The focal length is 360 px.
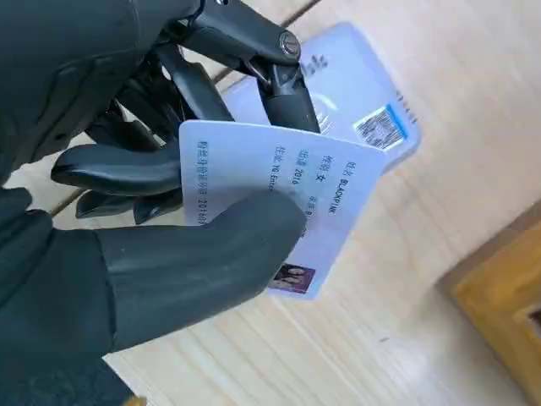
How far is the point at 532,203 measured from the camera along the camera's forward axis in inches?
8.73

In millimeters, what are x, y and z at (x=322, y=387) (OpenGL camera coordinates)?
(31, -110, -213)

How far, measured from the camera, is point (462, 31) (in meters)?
0.21

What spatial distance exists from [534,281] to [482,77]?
12.3 centimetres

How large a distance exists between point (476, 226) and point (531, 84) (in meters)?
0.10

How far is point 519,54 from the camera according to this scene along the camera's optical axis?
21.7 cm

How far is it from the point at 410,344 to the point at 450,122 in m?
0.14

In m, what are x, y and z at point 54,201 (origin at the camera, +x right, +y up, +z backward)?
(-0.121, 0.001, -0.206)

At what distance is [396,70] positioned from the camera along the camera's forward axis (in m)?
0.21

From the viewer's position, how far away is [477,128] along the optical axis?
218 mm

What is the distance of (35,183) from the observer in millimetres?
204

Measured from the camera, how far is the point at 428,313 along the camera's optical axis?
0.719 ft

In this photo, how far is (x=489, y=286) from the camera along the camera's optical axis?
0.19 metres

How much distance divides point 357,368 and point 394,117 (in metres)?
0.15

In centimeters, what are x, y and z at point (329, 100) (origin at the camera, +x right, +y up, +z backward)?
(3.0, 5.2, -18.3)

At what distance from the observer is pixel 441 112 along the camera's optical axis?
0.22 meters

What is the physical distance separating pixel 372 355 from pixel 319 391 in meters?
0.04

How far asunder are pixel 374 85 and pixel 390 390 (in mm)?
179
